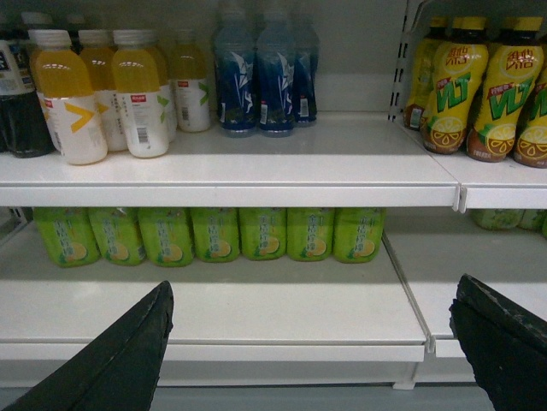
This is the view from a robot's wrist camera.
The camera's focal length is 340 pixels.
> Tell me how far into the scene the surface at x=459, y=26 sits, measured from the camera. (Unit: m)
0.526 meters.
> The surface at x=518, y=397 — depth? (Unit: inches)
3.0 inches.
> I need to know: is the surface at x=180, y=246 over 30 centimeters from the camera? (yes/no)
Yes.
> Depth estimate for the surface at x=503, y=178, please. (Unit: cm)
50.9 centimeters.
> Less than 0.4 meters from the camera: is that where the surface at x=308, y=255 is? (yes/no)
No.
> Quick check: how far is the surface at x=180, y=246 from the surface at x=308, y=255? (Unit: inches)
10.5 inches.
